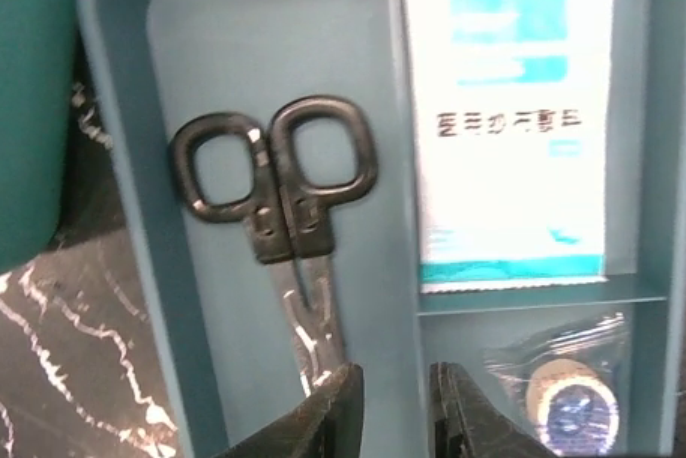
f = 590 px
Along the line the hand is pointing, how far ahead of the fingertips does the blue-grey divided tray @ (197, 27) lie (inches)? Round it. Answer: 4 inches
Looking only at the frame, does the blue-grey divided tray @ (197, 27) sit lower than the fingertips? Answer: no
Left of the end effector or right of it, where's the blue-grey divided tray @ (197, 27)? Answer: left
